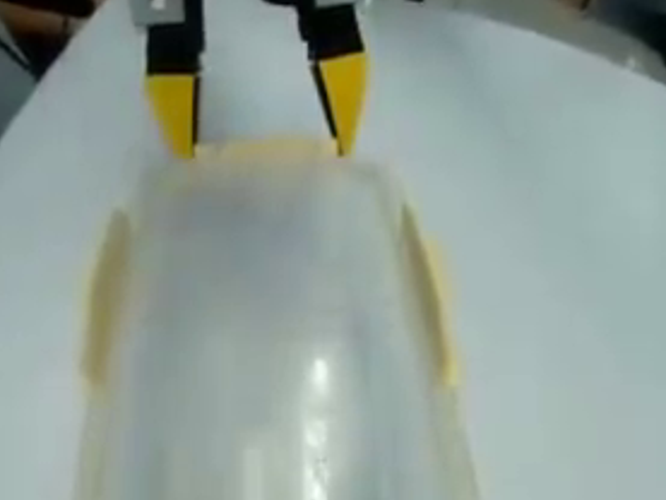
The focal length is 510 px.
Camera distance of pixel column 575, row 97, in m? No need to be exact.
=> 0.55m
Which is closer: pixel column 638, row 135, pixel column 147, row 131?
=> pixel column 147, row 131
Quick check: how far is pixel column 244, row 104 from pixel column 164, row 311, in m? No need to be exact.
=> 0.24m
Is pixel column 409, row 169 or is pixel column 164, row 311 the farther one from the camera?
=> pixel column 409, row 169
How far back from the lens is pixel column 494, row 138, in m? No need to be exact.
=> 0.42m
Given 0.69m, is pixel column 244, row 104 nearer the camera than that?
=> yes
Tell me how far it is between pixel column 147, row 131 and pixel column 575, row 97. In m, please. No need to be exact.
=> 0.48m
